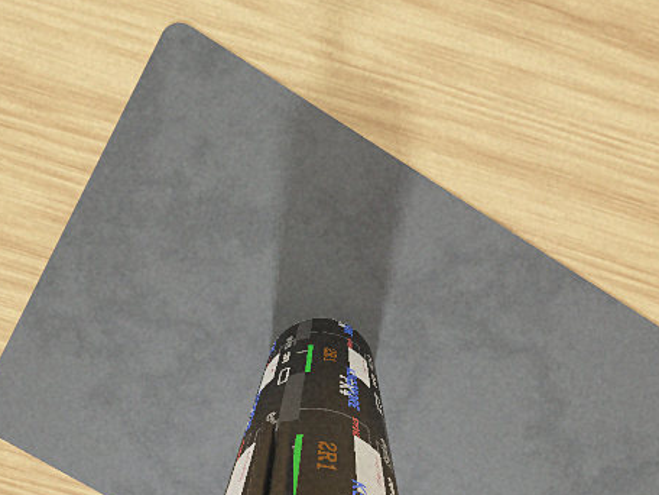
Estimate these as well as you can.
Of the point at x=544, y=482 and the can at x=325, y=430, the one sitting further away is the point at x=544, y=482.
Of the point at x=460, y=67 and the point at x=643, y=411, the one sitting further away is the point at x=643, y=411.
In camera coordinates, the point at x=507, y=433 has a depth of 9.5 inches.
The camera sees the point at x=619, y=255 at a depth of 8.7 inches.
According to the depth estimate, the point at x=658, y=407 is 9.3 inches from the camera.
